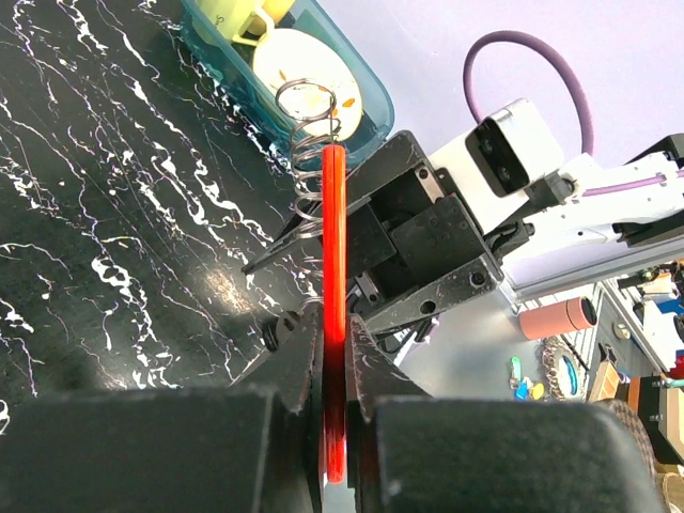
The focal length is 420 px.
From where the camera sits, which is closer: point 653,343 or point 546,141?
point 546,141

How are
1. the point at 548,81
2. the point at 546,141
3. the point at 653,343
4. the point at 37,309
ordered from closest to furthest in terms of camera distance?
the point at 546,141 < the point at 37,309 < the point at 548,81 < the point at 653,343

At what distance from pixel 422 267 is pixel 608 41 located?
593 millimetres

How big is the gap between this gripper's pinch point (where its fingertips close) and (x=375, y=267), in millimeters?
146

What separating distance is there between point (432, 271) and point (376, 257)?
38mm

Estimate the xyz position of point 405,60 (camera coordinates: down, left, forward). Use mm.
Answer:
(-377, -117, 780)

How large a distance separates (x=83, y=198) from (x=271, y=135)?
0.28 m

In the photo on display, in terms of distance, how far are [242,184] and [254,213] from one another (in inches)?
1.79

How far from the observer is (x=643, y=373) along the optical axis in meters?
2.95

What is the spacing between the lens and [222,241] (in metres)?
0.54

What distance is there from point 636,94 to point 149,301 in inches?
29.50

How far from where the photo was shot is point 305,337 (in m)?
0.11

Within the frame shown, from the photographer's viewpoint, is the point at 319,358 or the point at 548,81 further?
the point at 548,81

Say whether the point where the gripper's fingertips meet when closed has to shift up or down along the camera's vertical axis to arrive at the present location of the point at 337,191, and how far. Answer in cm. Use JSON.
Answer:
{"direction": "up", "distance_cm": 3.8}

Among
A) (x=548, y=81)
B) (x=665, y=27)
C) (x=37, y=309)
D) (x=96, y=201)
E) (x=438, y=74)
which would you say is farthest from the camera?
(x=438, y=74)

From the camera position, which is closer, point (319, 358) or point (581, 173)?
point (319, 358)

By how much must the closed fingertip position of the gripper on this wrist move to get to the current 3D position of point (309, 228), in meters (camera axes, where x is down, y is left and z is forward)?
(-0.038, 0.018, 0.091)

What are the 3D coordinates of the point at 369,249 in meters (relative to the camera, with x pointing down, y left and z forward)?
(-0.007, -0.017, 0.275)

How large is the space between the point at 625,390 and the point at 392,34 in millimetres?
2508

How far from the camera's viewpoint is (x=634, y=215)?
408mm

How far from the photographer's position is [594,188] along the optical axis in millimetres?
394

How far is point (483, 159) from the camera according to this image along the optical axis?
24.0 cm

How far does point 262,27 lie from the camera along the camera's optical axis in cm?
61.3

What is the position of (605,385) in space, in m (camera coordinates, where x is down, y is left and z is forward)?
(0.716, -1.500, 2.360)

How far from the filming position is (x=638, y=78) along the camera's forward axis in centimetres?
62.0

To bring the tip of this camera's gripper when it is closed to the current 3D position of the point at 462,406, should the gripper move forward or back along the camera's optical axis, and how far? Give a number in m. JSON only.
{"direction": "back", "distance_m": 0.110}

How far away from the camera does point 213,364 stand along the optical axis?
18.79 inches
